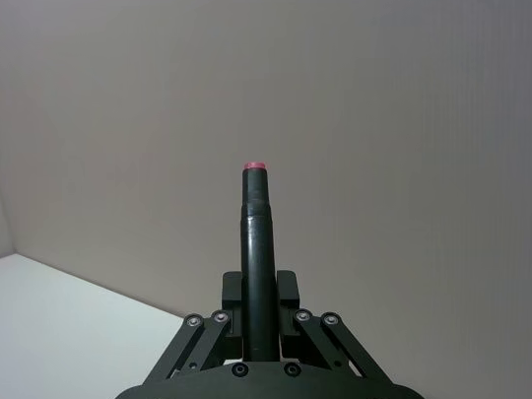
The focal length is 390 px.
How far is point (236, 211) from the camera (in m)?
0.377
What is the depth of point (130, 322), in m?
0.478
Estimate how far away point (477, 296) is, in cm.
25.5
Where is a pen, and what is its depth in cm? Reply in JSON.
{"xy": [254, 240], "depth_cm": 17.1}
